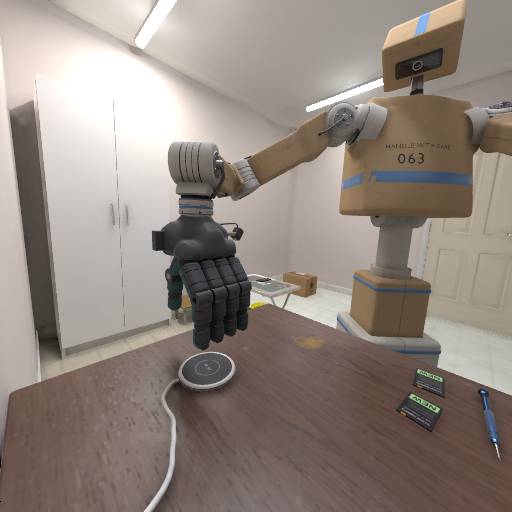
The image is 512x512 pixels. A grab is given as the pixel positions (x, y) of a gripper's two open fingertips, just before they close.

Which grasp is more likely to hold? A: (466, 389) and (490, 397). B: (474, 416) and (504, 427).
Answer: B

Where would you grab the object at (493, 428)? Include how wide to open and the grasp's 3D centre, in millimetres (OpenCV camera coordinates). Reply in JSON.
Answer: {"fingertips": [[473, 415], [504, 428]], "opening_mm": 31, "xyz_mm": [335, 239, 319]}

